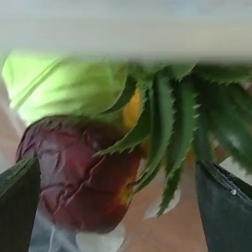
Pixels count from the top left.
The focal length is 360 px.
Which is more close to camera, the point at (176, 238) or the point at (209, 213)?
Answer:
When the point at (176, 238) and the point at (209, 213) are compared by distance to the camera, the closer is the point at (209, 213).
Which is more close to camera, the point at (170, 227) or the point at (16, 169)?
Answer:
When the point at (170, 227) and the point at (16, 169) are compared by distance to the camera, the closer is the point at (16, 169).
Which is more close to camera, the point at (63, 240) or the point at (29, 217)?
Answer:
When the point at (63, 240) and the point at (29, 217) are compared by distance to the camera, the closer is the point at (29, 217).
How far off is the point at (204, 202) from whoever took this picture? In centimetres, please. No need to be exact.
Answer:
The camera depth at the point at (204, 202) is 13 cm.
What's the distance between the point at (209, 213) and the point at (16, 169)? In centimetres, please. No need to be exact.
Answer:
The real-world distance between the point at (209, 213) and the point at (16, 169) is approximately 7 cm.
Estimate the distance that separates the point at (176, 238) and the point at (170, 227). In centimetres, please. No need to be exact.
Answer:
The actual distance between the point at (176, 238) and the point at (170, 227) is close to 1 cm.
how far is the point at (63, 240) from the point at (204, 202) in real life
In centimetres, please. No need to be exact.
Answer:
Measured point to point, the point at (204, 202) and the point at (63, 240) are 28 cm apart.
